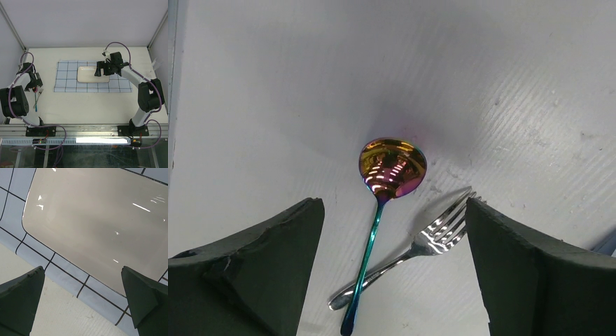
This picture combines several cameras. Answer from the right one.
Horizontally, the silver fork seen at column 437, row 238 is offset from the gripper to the right.
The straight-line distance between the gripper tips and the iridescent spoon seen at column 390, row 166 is 0.021 m.
